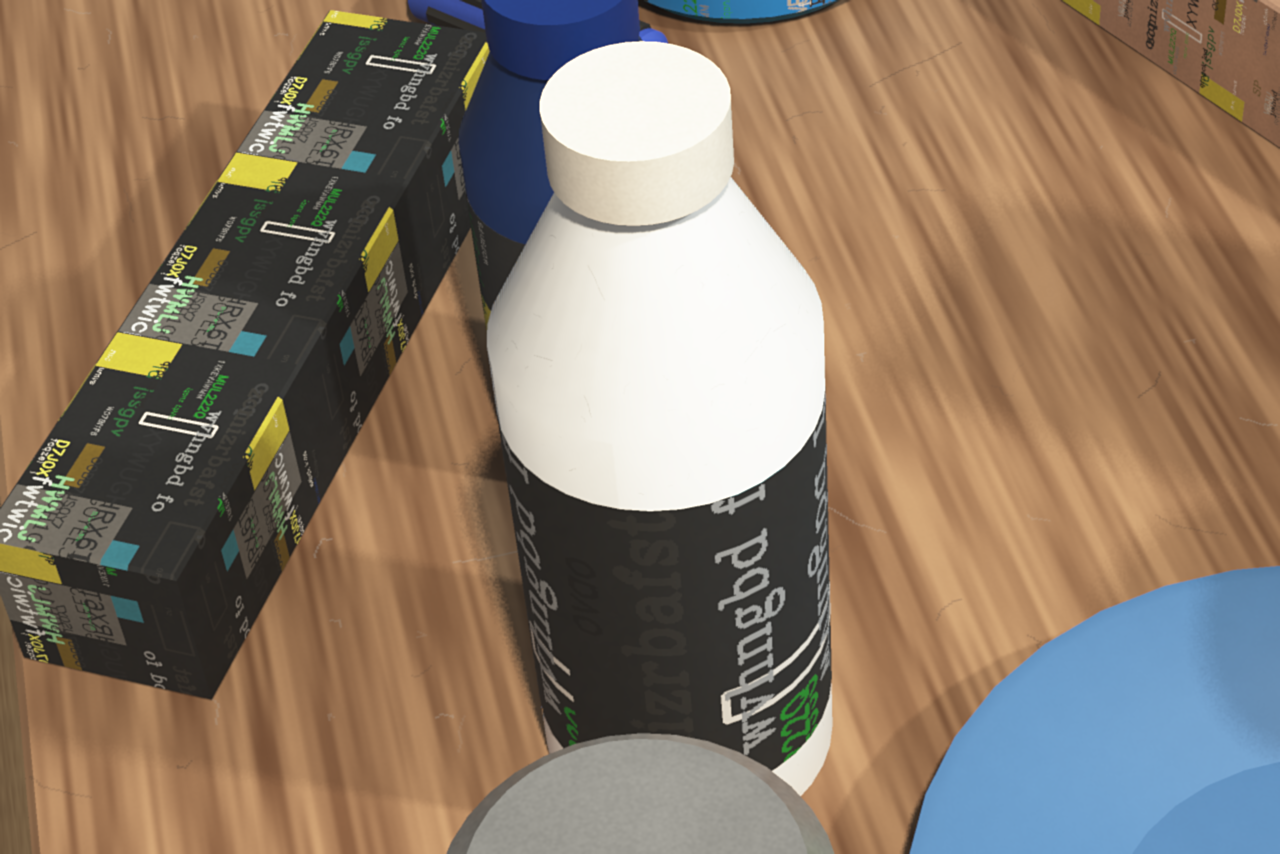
the box near column 246, row 365 depth value (centimeters): 54.1
the spot at column 1206, row 166 depth value (centimeters): 62.4
the spot at column 148, row 589 depth value (centimeters): 50.5
the bottle near column 665, row 427 depth value (centimeters): 41.6
the spot at column 893, row 567 depth value (centimeters): 54.0
the spot at column 770, row 653 depth value (centimeters): 46.3
the bottle near column 665, row 427 → the spot at column 148, row 589 length (centimeters): 13.9
the spot at column 686, row 315 depth estimate (centimeters): 41.0
